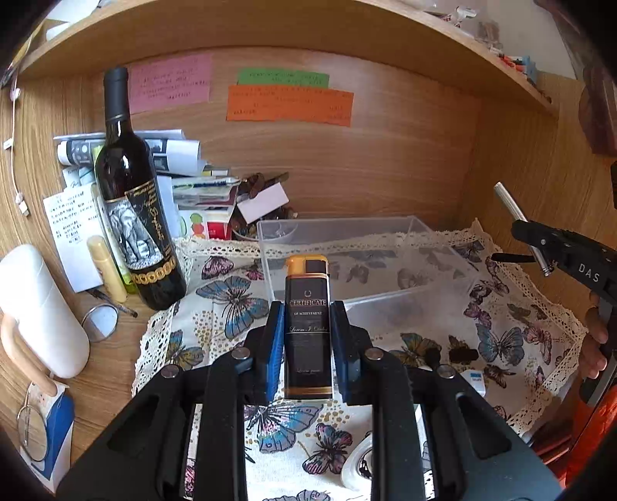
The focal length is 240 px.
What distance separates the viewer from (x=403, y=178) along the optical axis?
0.445 m

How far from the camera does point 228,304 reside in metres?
0.267

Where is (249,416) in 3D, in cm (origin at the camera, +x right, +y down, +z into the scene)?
(-5.2, 14.6, 16.6)

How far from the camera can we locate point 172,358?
0.659 ft

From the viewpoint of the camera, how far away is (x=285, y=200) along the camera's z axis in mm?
346

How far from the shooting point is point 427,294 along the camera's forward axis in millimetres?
227

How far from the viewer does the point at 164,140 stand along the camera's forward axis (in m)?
0.213

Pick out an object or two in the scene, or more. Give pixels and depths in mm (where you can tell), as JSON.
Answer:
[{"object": "round mirror", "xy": [101, 322]}, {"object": "upright black-and-gold rectangular lighter", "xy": [307, 328], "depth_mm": 104}, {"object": "single clear plastic box", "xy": [386, 238]}]

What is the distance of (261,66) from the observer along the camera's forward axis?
0.919 ft

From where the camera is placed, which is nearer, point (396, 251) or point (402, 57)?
point (402, 57)

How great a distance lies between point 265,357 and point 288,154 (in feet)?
1.192

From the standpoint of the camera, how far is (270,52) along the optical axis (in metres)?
0.269

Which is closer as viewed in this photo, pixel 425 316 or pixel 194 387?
pixel 194 387

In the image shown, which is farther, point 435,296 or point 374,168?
point 374,168

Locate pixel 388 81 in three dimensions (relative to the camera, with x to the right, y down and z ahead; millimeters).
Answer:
(140, -295, 324)

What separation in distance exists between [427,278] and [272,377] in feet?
1.109

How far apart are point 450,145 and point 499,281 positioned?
303mm
